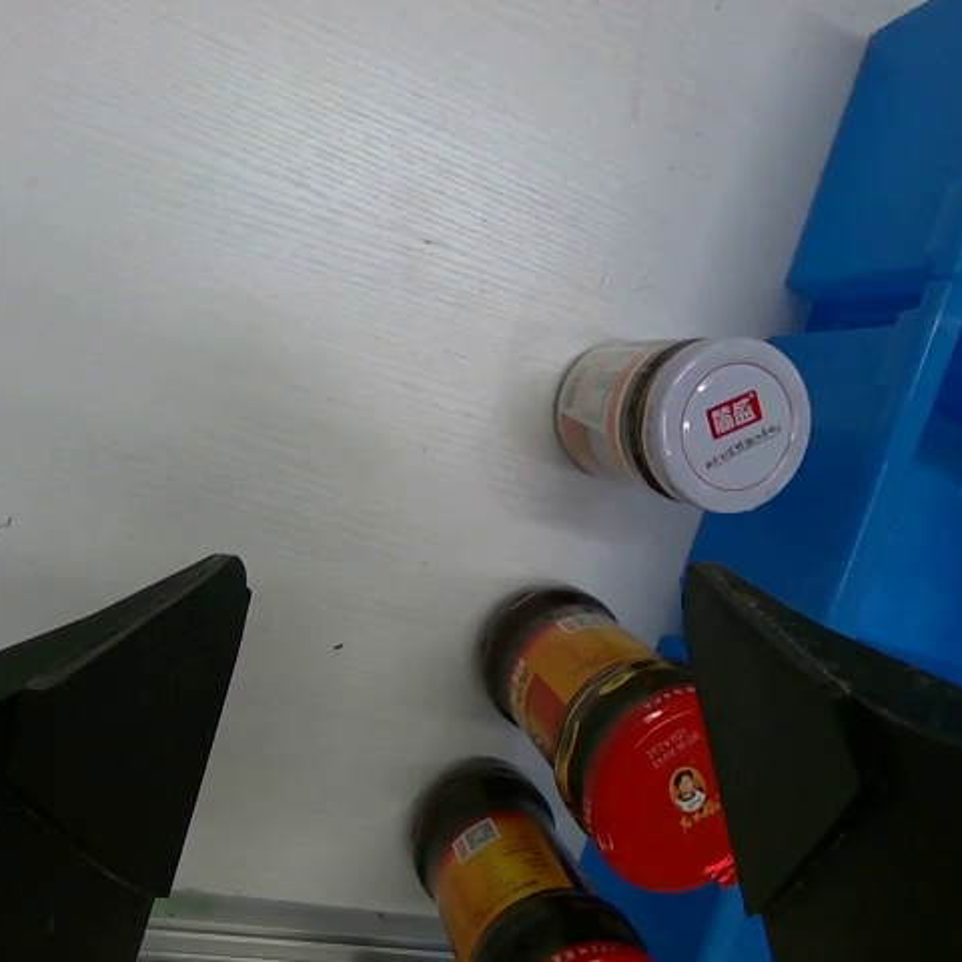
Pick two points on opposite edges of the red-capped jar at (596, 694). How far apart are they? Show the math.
Real size ~ 13.9 cm
Endpoints: (524, 591), (730, 883)
Apparent size = sqrt((730 - 524)**2 + (883 - 591)**2) = 357 px
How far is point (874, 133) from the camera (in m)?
0.331
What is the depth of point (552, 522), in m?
0.357
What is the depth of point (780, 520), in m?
0.315
